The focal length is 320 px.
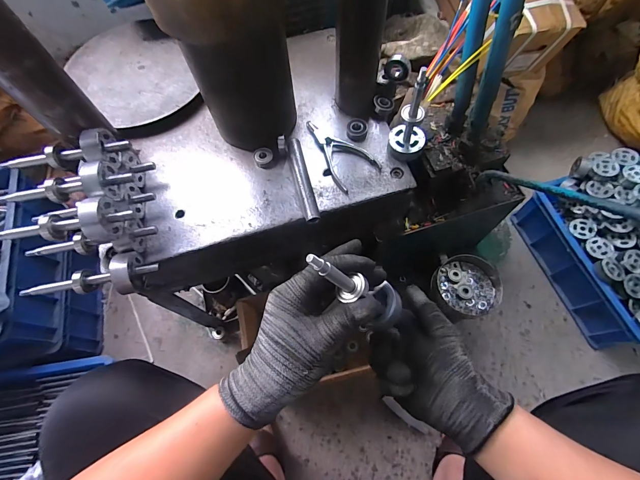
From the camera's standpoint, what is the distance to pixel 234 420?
27.3cm

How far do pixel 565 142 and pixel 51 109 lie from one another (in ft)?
4.189

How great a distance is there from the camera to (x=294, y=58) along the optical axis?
59.8 cm

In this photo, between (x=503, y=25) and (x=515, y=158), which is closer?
(x=503, y=25)

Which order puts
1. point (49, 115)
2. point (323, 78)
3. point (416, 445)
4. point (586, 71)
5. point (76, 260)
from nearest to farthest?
1. point (49, 115)
2. point (323, 78)
3. point (416, 445)
4. point (76, 260)
5. point (586, 71)

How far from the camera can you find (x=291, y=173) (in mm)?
489

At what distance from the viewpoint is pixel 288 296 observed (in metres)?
0.282

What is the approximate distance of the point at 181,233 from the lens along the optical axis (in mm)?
461

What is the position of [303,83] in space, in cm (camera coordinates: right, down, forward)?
(-2.8, -27.4, 56.9)

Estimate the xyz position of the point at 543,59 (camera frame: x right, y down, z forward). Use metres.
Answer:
(0.594, -0.481, 0.862)

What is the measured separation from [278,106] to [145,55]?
1.049ft

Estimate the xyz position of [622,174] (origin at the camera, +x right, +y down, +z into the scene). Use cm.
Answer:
(68.4, -14.9, 73.2)

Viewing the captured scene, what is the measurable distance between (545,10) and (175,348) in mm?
1217

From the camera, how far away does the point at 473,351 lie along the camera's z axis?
0.813 metres

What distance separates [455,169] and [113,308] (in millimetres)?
920

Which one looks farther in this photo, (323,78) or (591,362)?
(591,362)

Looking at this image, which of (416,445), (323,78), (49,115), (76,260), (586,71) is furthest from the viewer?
(586,71)

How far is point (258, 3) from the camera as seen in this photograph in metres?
0.327

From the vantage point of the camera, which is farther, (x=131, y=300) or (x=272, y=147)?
(x=131, y=300)

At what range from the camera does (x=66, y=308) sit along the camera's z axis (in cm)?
74.9

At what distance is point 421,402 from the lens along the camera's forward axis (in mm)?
331

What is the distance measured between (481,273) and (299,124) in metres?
0.484

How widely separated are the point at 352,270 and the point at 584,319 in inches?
32.70
